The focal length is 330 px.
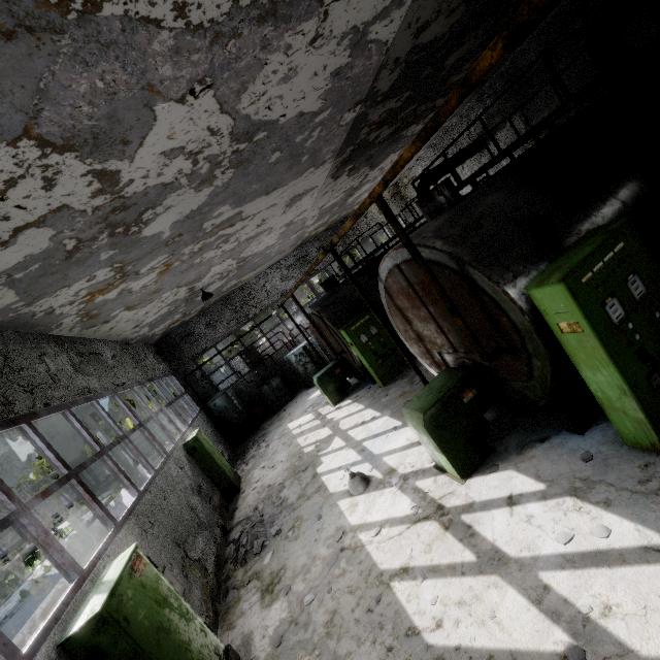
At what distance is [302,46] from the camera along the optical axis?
484 cm

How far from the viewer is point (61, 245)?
5.32 metres

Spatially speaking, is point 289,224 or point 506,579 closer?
point 506,579

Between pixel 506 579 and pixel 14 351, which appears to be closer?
pixel 506 579

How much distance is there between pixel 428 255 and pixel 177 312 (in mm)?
12878

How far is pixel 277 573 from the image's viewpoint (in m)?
6.33

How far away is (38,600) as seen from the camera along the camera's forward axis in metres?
15.9

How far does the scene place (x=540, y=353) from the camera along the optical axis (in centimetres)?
439

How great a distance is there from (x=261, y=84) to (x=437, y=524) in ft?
23.5

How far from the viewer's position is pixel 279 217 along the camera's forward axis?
465 inches

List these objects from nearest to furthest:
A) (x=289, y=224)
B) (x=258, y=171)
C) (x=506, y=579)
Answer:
(x=506, y=579)
(x=258, y=171)
(x=289, y=224)

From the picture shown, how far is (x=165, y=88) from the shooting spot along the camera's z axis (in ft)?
13.0

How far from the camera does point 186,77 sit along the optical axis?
13.2 feet

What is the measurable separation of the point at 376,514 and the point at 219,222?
303 inches

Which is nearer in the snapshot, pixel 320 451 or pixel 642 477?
pixel 642 477

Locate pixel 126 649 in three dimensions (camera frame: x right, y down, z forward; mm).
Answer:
(-2235, 3502, 3621)

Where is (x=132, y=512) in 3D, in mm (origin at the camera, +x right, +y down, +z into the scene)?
(-3733, 3441, 6238)

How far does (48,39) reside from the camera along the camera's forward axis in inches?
110

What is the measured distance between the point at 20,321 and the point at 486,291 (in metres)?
8.58

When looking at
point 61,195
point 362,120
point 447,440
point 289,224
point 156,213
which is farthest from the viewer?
point 289,224

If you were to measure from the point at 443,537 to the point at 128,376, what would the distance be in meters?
10.4

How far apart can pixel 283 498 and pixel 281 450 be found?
11.9 feet

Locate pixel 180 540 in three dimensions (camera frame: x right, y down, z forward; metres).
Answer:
(-3.14, 4.44, 6.95)
